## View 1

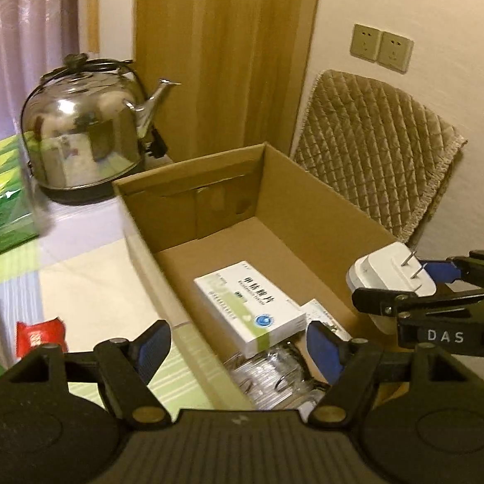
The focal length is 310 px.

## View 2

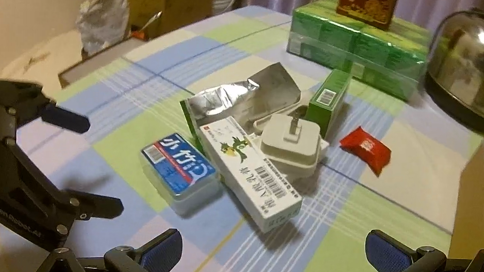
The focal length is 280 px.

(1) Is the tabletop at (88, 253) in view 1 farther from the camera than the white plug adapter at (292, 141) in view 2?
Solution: yep
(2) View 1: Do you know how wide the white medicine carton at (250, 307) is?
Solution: about 73 millimeters
